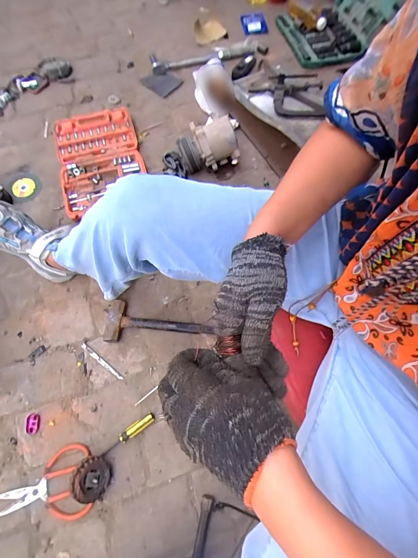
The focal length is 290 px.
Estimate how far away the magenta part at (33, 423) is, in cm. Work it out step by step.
Endpoints: (33, 413), (33, 435)
Actual span ≈ 5.0 cm
Span in the image = 435 − 413 = 22 px
Distance = focal length × actual span ÷ span in the image = 290 × 5.0 ÷ 22 = 65.9 cm
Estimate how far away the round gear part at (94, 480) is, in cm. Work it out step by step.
Endpoints: (91, 455), (91, 503)
Actual span ≈ 9.7 cm
Span in the image = 503 − 455 = 48 px
Distance = focal length × actual span ÷ span in the image = 290 × 9.7 ÷ 48 = 58.6 cm
